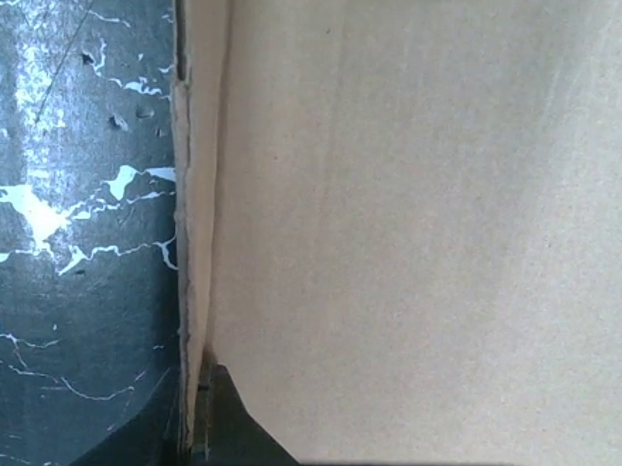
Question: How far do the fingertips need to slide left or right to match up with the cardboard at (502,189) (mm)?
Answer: 70 mm right.

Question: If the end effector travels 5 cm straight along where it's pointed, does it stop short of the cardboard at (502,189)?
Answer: No.

